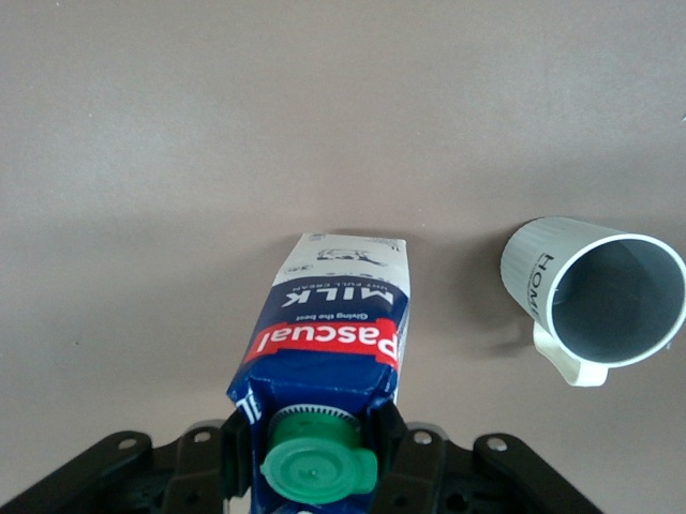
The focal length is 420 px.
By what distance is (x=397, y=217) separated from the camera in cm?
32.8

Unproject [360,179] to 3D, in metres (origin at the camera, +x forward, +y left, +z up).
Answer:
(0.322, -0.011, 0.064)

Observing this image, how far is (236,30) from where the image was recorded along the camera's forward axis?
0.301 meters

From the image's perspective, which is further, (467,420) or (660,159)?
(467,420)

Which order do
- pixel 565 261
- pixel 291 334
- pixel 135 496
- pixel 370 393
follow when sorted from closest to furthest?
pixel 135 496 < pixel 370 393 < pixel 291 334 < pixel 565 261

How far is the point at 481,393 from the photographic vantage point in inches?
14.20

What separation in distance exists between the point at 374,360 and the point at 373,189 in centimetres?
20.7

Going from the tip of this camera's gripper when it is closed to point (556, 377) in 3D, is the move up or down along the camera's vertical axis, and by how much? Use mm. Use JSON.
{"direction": "down", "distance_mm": 37}

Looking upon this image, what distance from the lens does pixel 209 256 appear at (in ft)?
1.121

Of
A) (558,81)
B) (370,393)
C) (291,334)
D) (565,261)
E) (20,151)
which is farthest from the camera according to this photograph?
(20,151)

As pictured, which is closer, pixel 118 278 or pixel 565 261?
pixel 565 261

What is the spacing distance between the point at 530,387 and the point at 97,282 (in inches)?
15.06

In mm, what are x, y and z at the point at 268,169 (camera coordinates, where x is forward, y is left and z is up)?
(323, 61, 72)

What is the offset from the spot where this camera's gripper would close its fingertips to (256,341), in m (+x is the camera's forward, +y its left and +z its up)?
(-0.016, 0.022, 0.034)

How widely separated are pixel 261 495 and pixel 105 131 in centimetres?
30.5

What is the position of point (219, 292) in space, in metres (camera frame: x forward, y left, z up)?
(0.349, 0.107, -0.026)

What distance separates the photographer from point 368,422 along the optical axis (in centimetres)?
12.8

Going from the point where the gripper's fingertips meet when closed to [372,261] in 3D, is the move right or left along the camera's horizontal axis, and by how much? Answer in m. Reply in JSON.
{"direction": "right", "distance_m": 0.025}

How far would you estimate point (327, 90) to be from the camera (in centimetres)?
30.8

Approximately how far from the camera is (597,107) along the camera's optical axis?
0.302 meters

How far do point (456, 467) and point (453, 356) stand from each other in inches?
9.91

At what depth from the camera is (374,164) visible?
31.9 cm

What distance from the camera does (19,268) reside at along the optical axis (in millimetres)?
352

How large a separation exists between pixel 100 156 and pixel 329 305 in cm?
26.7

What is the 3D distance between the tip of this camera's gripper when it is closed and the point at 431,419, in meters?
0.235

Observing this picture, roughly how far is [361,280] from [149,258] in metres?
0.227

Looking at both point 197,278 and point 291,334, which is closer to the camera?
point 291,334
